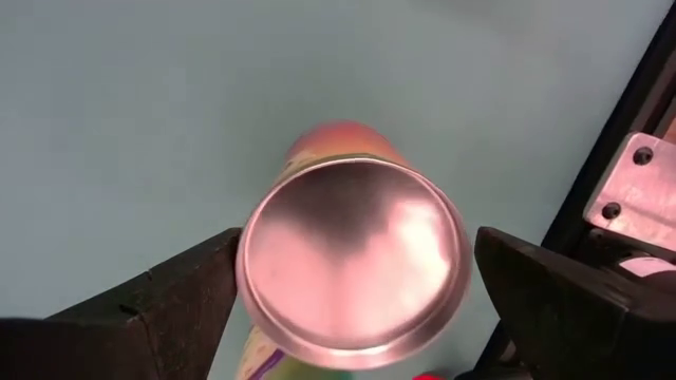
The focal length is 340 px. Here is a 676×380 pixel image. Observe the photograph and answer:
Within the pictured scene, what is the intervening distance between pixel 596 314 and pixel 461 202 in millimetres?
130

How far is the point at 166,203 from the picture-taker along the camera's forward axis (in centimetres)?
19.0

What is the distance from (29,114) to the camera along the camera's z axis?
17.3cm

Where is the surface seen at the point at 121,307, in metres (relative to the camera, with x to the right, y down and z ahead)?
(-0.038, 0.021, 0.061)

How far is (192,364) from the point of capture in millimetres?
77

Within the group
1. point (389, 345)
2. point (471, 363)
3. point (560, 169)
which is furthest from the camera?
point (471, 363)

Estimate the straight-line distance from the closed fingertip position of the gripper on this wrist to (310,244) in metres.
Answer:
0.02

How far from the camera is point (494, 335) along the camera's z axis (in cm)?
21.8

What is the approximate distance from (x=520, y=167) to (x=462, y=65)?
64 mm

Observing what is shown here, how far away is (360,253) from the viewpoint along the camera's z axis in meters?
0.11

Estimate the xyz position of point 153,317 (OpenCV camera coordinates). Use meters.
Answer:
(-0.033, 0.023, 0.063)

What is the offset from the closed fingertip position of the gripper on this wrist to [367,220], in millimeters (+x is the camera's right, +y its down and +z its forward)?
(-1, -9, -1)

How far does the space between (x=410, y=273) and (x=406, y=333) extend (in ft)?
0.06

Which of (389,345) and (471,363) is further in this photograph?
(471,363)

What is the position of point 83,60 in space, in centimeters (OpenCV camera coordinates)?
(-12.3, -6.2, 16.7)

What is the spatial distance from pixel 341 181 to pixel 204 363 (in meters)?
0.06

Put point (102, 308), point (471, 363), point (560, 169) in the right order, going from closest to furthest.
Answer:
point (102, 308), point (560, 169), point (471, 363)

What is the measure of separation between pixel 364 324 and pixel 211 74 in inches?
5.37

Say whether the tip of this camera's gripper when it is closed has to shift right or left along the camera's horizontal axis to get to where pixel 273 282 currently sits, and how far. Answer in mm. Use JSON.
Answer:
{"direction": "left", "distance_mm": 30}

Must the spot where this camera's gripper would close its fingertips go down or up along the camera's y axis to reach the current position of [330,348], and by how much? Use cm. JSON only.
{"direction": "down", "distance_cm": 2.9}

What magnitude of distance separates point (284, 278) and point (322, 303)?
0.55 inches

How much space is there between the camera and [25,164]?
0.18 m

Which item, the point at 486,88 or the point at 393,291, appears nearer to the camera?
the point at 393,291

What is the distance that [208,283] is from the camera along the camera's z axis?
0.08m

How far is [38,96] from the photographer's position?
0.562ft

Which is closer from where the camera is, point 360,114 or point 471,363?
point 360,114

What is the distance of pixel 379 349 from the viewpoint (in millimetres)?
105
